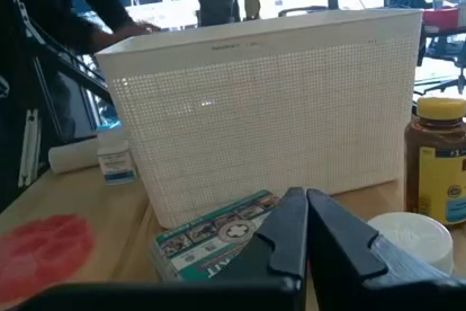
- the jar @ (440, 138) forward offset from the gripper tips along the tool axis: 23.4 centimetres
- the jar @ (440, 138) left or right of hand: right
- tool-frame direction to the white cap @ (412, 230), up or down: down
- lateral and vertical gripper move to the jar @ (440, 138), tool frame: 14.8 centimetres to the right, 6.6 centimetres down
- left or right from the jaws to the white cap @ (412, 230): right
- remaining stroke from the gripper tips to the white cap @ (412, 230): 8.2 centimetres
